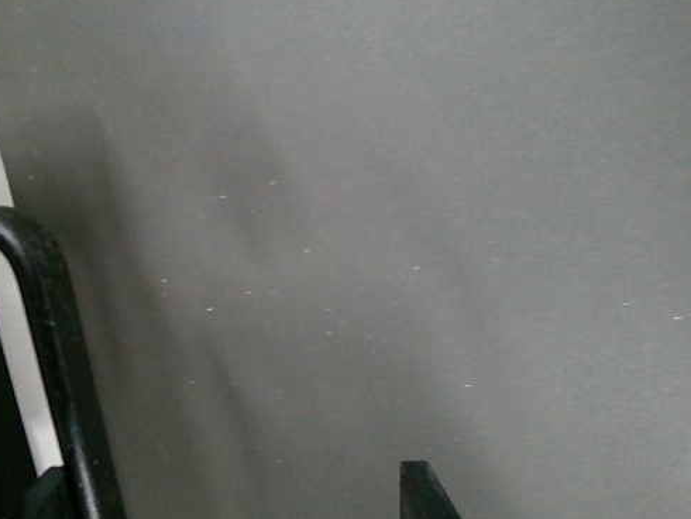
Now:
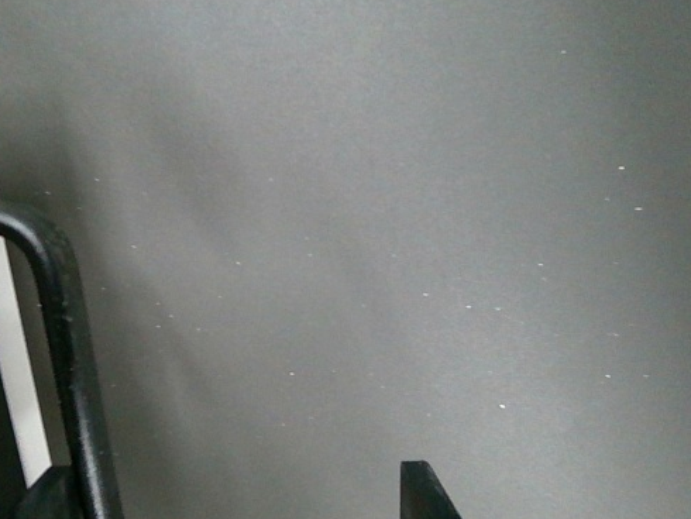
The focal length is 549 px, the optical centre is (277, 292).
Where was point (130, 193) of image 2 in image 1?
[305, 197]
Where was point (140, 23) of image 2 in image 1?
[323, 22]
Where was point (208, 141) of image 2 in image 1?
[388, 142]
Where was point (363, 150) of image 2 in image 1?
[560, 147]
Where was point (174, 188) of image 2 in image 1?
[350, 191]
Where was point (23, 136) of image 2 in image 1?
[200, 141]
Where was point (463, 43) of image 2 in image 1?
[688, 22]
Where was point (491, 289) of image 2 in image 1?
out of view
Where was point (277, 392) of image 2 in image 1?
[449, 406]
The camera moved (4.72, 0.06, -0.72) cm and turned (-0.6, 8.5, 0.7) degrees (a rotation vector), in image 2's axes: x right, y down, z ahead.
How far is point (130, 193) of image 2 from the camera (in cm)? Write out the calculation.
Match in image 1: (305, 197)
Lens distortion: small
With the camera's turn undone = (305, 197) rotated by (0.6, -8.5, -0.7) degrees = (222, 191)
Disparity in x = 222 − 130 = 92 px
Pixels from centre = 222 − 277 = -55 px
Depth = (focal length × move right − pixels from centre × move ahead) ÷ disparity = (549 × 4.72 − (-55) × (-0.72)) ÷ 92 = (2591.28 − 39.6) ÷ 92 = 2551.68 ÷ 92 = 27.7 cm
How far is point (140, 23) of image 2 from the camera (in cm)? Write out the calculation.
Match in image 1: (323, 22)
Lens distortion: small
With the camera's turn undone = (323, 22) rotated by (0.6, -8.5, -0.7) degrees = (238, 15)
Disparity in x = 238 − 140 = 98 px
Pixels from centre = 238 − 277 = -39 px
Depth = (focal length × move right − pixels from centre × move ahead) ÷ disparity = (549 × 4.72 − (-39) × (-0.72)) ÷ 98 = (2591.28 − 28.08) ÷ 98 = 2563.2 ÷ 98 = 26.2 cm
